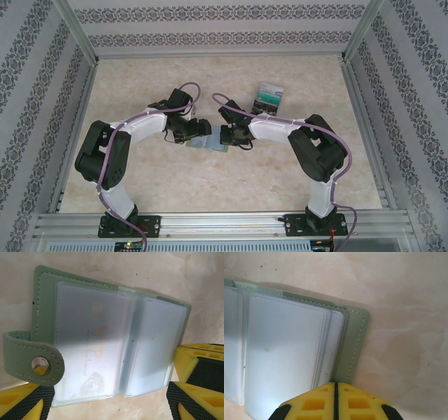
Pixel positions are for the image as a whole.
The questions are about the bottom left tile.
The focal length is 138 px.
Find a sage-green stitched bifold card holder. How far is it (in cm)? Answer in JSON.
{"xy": [43, 304], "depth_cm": 8.9}
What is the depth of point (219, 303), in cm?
18.6
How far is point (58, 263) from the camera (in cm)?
8.9
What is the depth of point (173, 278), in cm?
13.7
